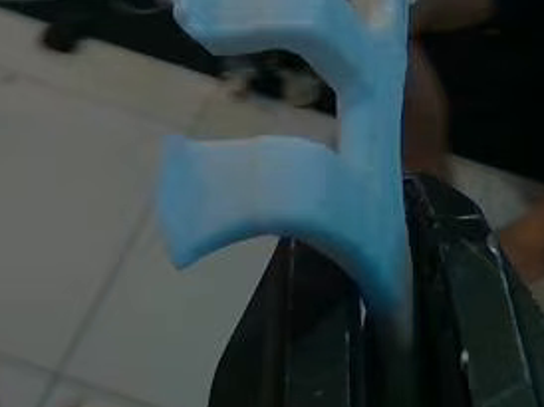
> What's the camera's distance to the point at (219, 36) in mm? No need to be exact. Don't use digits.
Eighty-five millimetres.
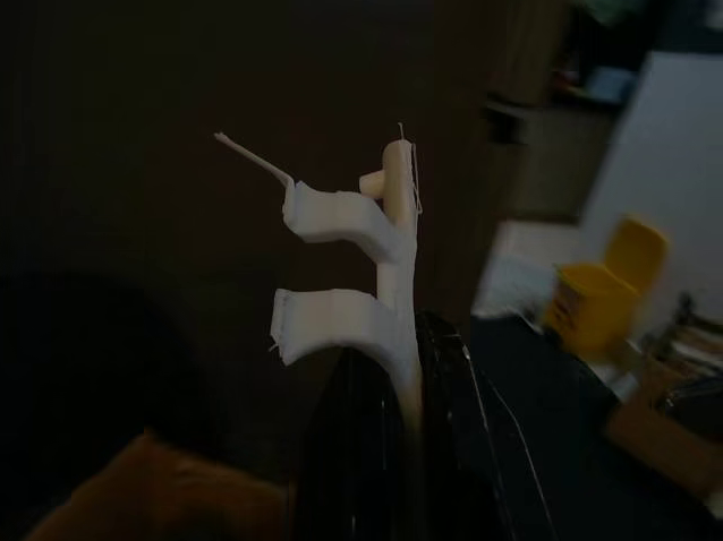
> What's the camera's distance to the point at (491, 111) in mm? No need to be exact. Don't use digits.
Four hundred fifty-four millimetres.
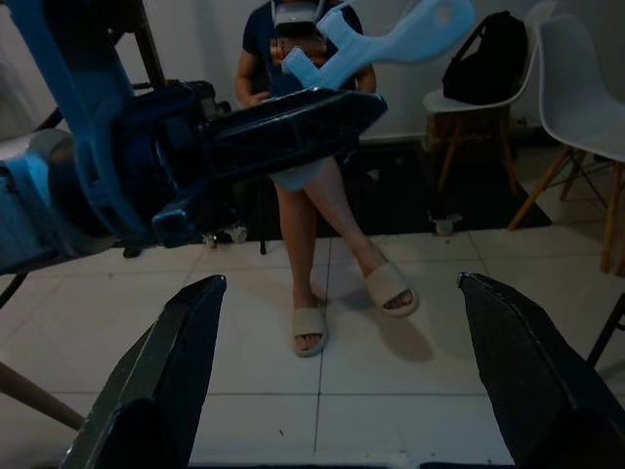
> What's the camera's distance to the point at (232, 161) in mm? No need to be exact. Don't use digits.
One hundred fifty-three millimetres.
